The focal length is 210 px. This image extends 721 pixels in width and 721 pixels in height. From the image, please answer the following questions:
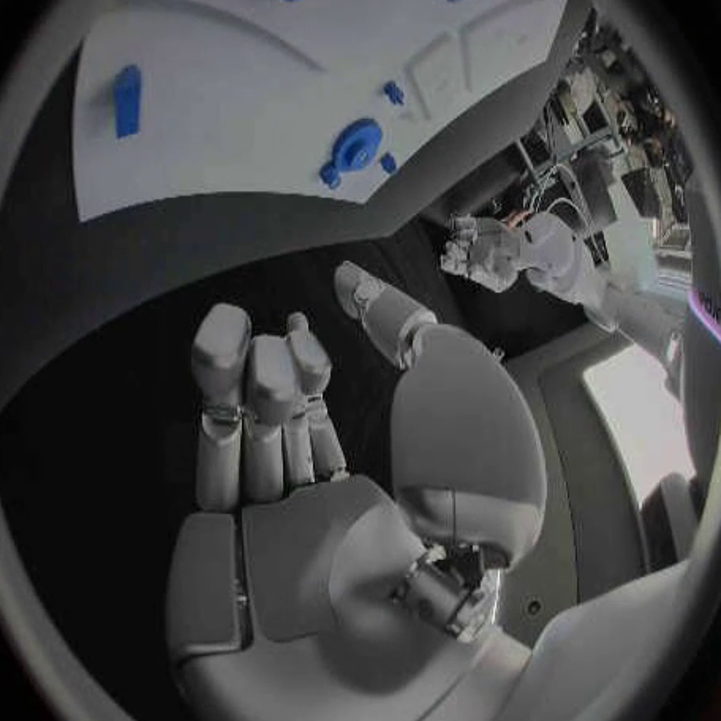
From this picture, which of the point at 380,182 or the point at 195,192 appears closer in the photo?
the point at 195,192

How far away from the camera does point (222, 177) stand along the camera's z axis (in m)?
0.128

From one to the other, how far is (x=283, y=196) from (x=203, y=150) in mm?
126

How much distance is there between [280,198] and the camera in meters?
0.212

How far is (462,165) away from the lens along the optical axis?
468mm

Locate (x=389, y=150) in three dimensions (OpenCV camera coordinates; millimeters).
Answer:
(44, -235, 244)

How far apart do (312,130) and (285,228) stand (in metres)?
0.158

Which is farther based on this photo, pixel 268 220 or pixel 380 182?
pixel 380 182

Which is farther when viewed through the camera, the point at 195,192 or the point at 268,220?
the point at 268,220

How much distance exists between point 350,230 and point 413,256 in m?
1.745

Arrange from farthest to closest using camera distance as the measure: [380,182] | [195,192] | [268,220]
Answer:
1. [380,182]
2. [268,220]
3. [195,192]

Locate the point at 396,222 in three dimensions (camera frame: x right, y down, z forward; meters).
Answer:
(0.127, -0.384, 0.679)

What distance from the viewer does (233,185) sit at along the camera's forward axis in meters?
0.144

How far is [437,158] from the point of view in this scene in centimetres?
36.2

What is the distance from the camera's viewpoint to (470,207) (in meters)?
1.246

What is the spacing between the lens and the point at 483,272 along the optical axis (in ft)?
0.891

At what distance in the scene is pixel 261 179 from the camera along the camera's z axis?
0.162 meters

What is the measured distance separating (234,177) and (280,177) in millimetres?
53

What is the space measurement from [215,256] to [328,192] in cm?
16.7

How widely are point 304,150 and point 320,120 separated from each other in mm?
31

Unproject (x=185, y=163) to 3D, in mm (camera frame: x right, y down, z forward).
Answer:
(-120, -110, 92)

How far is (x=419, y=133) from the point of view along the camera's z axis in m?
0.233

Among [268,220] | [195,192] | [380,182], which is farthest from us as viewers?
[380,182]
